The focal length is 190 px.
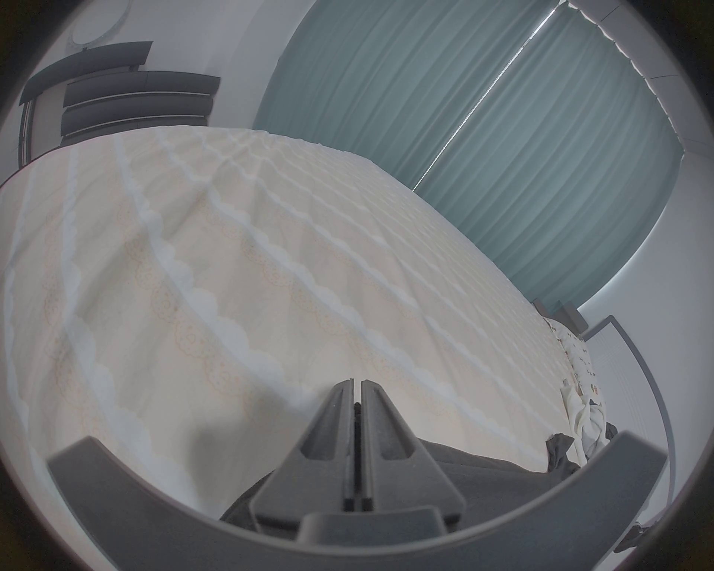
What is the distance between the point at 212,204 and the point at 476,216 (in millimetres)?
1455

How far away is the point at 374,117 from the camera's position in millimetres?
1084

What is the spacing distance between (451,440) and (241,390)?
163 millimetres

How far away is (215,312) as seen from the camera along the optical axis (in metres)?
0.103

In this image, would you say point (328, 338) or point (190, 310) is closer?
point (190, 310)

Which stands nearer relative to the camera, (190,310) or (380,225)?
(190,310)

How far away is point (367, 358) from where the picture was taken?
0.464ft

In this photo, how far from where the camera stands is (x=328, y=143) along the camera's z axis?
1303 mm

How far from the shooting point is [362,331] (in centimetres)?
15.6

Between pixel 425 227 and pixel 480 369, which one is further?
pixel 425 227

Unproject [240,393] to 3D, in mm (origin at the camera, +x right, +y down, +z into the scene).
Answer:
(-61, 58, 85)

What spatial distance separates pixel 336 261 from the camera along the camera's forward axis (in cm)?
19.9

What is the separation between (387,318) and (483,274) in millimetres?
528

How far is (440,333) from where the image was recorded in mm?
212

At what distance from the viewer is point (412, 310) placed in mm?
211

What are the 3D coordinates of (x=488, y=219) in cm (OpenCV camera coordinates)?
(91.6, -45.0, 113.7)

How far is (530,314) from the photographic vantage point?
2.236 feet

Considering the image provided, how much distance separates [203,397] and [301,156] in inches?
19.53

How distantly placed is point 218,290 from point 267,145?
40.5cm

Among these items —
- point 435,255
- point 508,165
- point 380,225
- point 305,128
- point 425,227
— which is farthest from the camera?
point 305,128

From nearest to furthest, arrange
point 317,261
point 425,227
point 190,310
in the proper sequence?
point 190,310
point 317,261
point 425,227

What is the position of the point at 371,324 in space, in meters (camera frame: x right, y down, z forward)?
(0.013, 0.034, 0.166)

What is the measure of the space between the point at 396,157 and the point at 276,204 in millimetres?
1304
